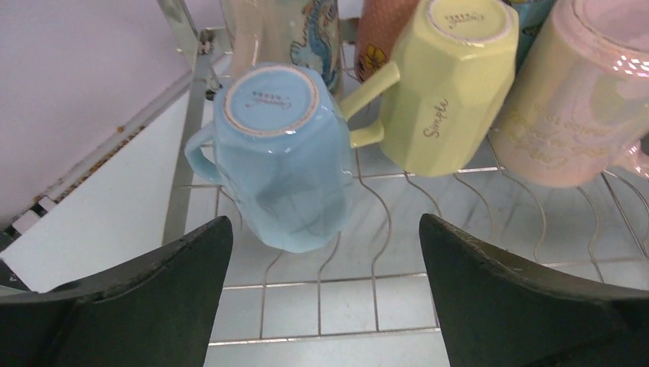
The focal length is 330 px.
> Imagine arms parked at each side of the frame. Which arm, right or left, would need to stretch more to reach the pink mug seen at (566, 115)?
left
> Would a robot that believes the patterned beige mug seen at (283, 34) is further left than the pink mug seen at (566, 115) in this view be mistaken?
no
